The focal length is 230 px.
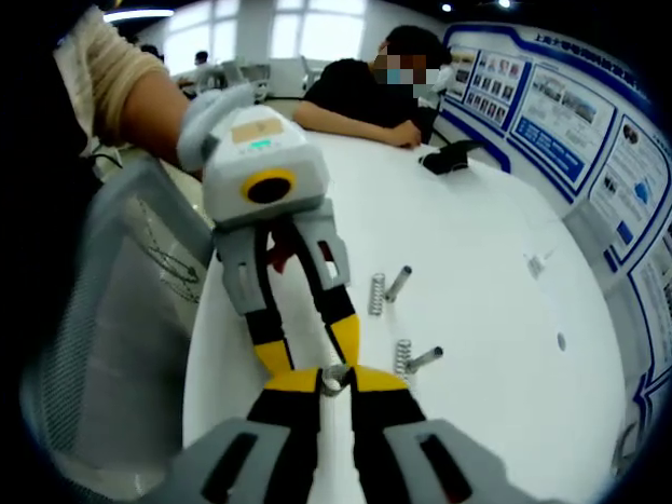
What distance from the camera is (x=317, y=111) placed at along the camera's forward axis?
0.57 meters

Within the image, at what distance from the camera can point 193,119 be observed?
90 mm

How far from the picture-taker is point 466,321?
0.843 feet

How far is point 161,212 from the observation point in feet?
0.69

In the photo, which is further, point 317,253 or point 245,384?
point 245,384

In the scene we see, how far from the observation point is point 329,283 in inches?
5.86

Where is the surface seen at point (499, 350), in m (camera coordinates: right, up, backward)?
(0.227, -0.134, -0.231)

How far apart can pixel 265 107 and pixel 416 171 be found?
0.49m

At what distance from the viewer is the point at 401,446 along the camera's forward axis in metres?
0.04

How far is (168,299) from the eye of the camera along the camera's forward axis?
0.27 meters

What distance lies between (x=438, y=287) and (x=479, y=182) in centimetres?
47.6

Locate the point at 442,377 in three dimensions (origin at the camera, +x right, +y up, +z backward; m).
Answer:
(0.120, -0.140, -0.206)

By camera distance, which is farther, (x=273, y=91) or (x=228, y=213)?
(x=273, y=91)

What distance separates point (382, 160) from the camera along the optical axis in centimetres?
51.5

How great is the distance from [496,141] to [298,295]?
3125 millimetres

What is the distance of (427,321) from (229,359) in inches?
9.03

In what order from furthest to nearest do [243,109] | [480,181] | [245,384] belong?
1. [480,181]
2. [245,384]
3. [243,109]

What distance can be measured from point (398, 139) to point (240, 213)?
591 mm

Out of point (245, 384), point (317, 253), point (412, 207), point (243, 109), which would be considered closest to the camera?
point (243, 109)

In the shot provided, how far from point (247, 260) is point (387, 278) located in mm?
194

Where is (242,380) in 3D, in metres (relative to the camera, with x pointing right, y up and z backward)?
(-0.092, -0.124, -0.181)

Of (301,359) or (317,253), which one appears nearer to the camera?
(317,253)

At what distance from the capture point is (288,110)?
3.24 metres
